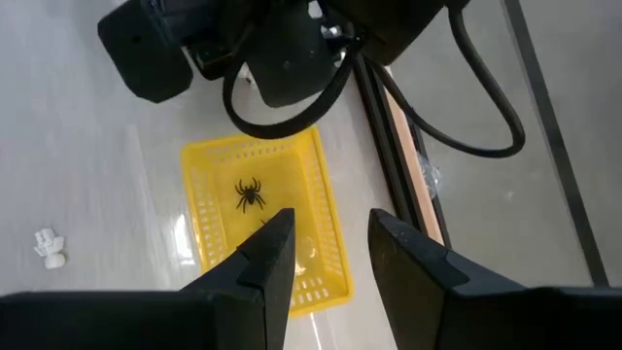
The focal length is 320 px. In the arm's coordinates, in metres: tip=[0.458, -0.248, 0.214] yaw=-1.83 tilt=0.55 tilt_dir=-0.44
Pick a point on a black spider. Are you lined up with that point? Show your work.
Black spider: at (249, 192)
Going straight down, the gripper lands at: (296, 230)
Gap right in the picture ≈ -0.047 m
Gap up in the picture ≈ 0.035 m
Picture right, in the arm's axes = (cos(yaw), sin(yaw)) = (cos(-1.83), sin(-1.83)) = (-0.256, -0.967)
Picture up, in the arm's axes = (-sin(yaw), cos(yaw)) = (0.967, -0.256)
Move = gap right × picture right + gap up × picture up = -0.047 × (-0.256, -0.967) + 0.035 × (0.967, -0.256) = (0.046, 0.036) m
Target = tip + move = (0.458, -0.248) + (0.046, 0.036) = (0.504, -0.212) m
Distance to move = √(0.046² + 0.036²) = 0.058 m
Lined up (within 0.02 m)? 0.058 ≥ 0.02, so no
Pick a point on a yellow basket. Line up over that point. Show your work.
Yellow basket: at (284, 163)
Going straight down, the gripper lands at: (296, 230)
Gap right in the picture ≈ -0.014 m
Gap up in the picture ≈ 0.065 m
Picture right, in the arm's axes = (cos(yaw), sin(yaw)) = (cos(-1.83), sin(-1.83)) = (-0.256, -0.967)
Picture up, in the arm's axes = (-sin(yaw), cos(yaw)) = (0.967, -0.256)
Move = gap right × picture right + gap up × picture up = -0.014 × (-0.256, -0.967) + 0.065 × (0.967, -0.256) = (0.066, -0.003) m
Target = tip + move = (0.458, -0.248) + (0.066, -0.003) = (0.524, -0.251) m
Distance to move = √(0.066² + (-0.003)²) = 0.066 m
Lined up already (within 0.02 m)? 0.066 ≥ 0.02, so no
